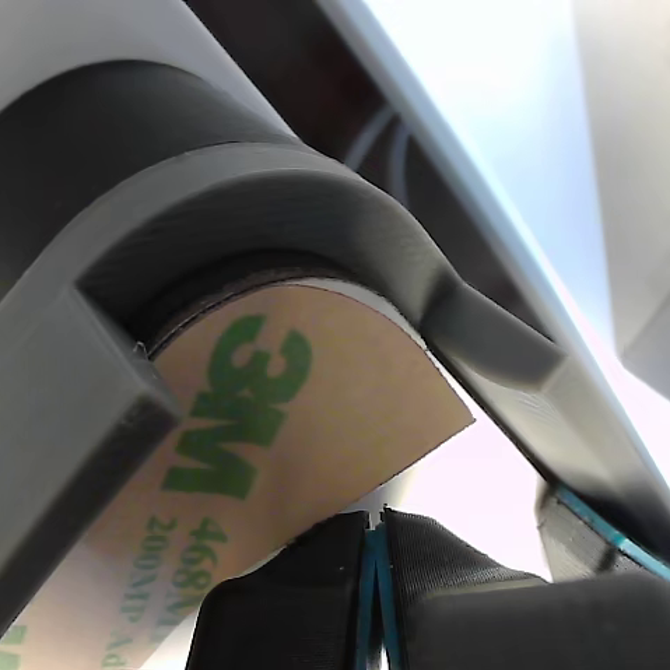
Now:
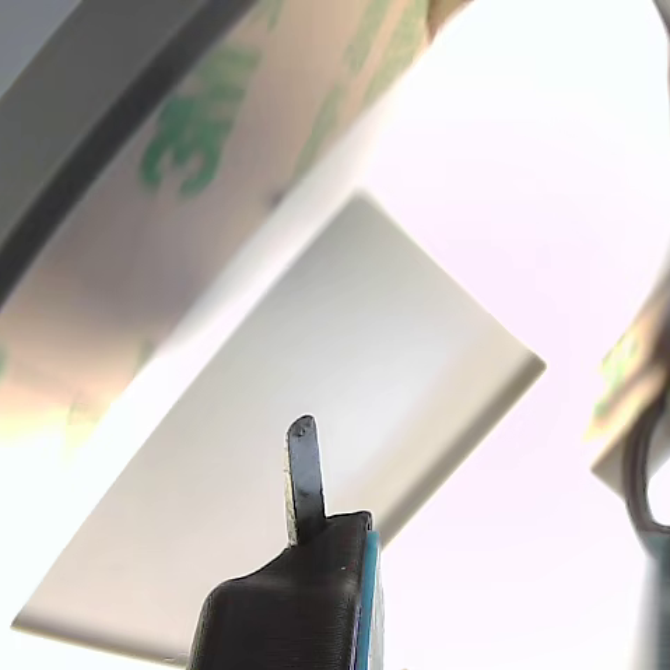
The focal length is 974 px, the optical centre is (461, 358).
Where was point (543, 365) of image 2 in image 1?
out of view
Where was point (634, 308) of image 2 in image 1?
out of view
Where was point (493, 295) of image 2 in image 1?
out of view
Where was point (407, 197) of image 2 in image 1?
out of view
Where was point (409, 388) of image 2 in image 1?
out of view
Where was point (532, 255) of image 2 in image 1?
out of view
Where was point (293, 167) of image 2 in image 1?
out of view
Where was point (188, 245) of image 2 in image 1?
out of view
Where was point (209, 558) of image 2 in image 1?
out of view
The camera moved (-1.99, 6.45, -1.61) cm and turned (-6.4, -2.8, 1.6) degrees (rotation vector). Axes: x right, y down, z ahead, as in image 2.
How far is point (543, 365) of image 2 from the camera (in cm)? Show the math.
Match in image 1: out of view, so can't triangulate
Depth by eye ≈ 20.7 cm
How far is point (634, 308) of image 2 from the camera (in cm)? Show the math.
Match in image 1: out of view, so can't triangulate
Depth by eye ≈ 21.7 cm
